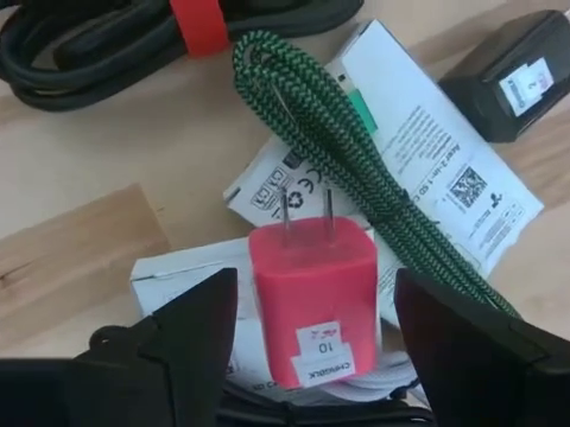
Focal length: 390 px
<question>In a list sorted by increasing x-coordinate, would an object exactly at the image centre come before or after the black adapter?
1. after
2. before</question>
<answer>2. before</answer>
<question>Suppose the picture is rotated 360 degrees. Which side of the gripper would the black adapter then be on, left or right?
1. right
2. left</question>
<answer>1. right</answer>
